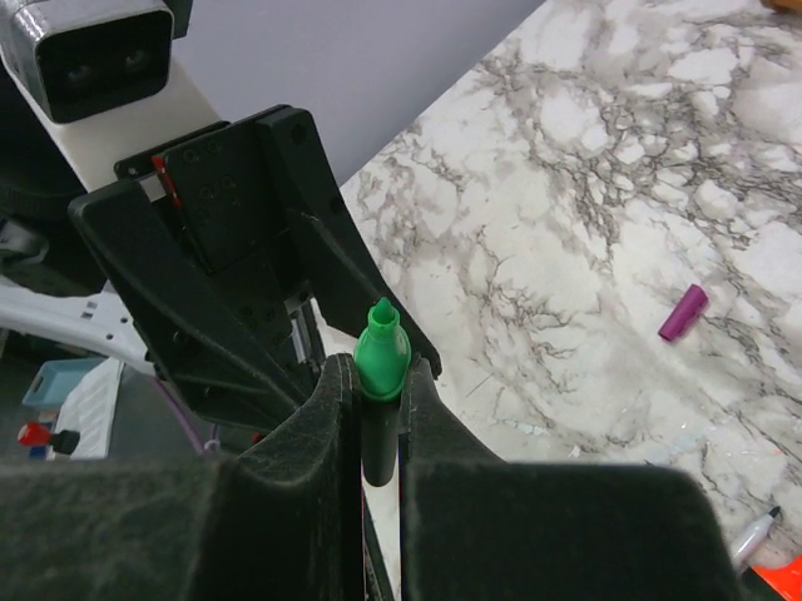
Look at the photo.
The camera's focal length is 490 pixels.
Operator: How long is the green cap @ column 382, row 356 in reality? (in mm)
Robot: In real life, the green cap @ column 382, row 356 is about 25 millimeters long.
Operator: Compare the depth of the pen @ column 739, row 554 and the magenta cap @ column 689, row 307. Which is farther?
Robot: Looking at the pen @ column 739, row 554 and the magenta cap @ column 689, row 307, the one further back is the magenta cap.
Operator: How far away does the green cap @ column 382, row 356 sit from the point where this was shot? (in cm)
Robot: The estimated depth of the green cap @ column 382, row 356 from the camera is 12.9 centimeters.
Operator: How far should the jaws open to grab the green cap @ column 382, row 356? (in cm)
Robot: The true width of the green cap @ column 382, row 356 is 1.5 centimeters.
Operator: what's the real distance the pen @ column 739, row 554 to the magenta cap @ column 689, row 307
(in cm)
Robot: Straight-line distance, the pen @ column 739, row 554 to the magenta cap @ column 689, row 307: 34.6 centimeters.
